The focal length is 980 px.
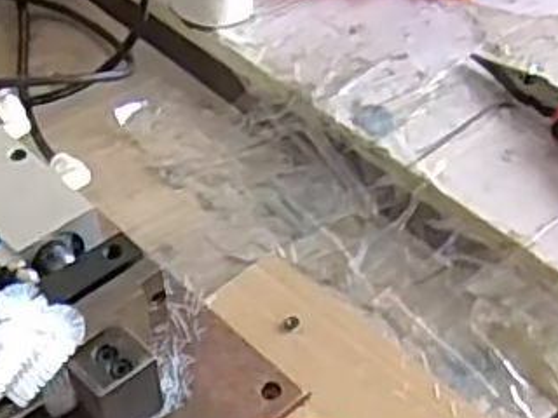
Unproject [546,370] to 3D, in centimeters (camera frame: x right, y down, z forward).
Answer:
(13.0, 7.8, 46.6)

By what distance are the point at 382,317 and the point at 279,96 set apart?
0.565 feet

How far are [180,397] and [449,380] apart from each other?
0.424ft

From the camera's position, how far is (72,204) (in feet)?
1.605

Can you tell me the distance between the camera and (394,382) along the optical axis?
46.3cm

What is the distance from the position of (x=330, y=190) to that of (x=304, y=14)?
0.158m

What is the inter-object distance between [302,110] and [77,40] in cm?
17.8

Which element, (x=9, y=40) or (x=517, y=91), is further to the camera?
(x=9, y=40)

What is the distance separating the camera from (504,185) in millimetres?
545

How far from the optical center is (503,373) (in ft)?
1.544

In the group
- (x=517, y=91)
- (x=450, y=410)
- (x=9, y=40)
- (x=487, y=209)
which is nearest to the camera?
(x=450, y=410)

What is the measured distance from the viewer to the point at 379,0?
0.679 metres

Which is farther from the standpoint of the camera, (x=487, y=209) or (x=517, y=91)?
(x=517, y=91)

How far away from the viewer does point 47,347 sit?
0.406 meters

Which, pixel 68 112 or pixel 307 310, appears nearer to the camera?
pixel 307 310

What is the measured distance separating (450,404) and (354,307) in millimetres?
78

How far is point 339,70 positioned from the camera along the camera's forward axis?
62.0 centimetres

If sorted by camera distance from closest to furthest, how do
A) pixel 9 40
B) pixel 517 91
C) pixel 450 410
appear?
1. pixel 450 410
2. pixel 517 91
3. pixel 9 40

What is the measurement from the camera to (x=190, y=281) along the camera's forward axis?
51.8cm

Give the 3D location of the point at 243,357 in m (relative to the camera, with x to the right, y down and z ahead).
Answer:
(-0.017, 0.072, 0.471)

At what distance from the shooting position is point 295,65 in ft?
2.040

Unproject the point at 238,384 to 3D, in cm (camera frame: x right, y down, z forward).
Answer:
(-1.9, 8.3, 46.1)

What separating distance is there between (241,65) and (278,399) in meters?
0.249
